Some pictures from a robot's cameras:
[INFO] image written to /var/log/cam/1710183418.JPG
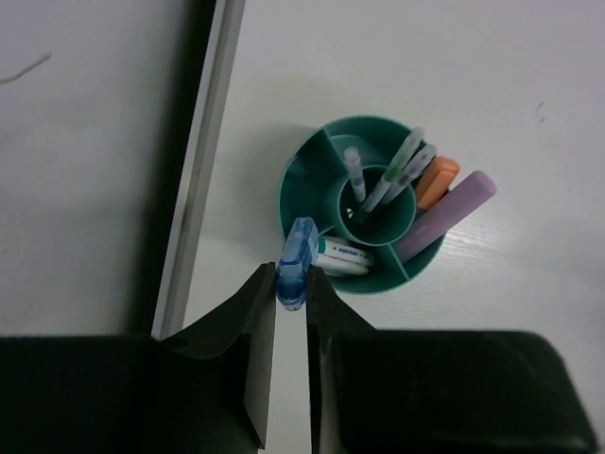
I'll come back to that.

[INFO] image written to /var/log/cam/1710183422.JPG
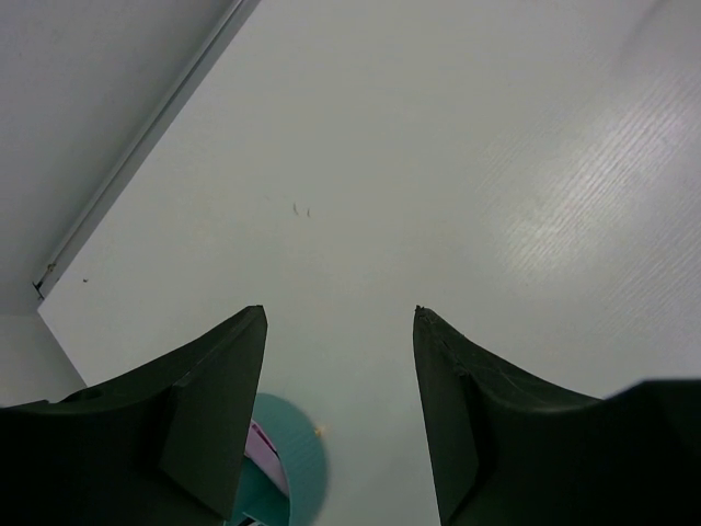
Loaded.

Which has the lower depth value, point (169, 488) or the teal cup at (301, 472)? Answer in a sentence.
Point (169, 488) is nearer the lens.
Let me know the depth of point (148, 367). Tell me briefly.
Around 9.1 centimeters.
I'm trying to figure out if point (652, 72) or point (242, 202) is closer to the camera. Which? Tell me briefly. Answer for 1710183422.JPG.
Closer: point (652, 72)
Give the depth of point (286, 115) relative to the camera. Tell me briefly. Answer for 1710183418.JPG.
Approximately 38.4 centimeters.
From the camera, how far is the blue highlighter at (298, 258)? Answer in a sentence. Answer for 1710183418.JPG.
Its depth is about 15.3 centimeters.
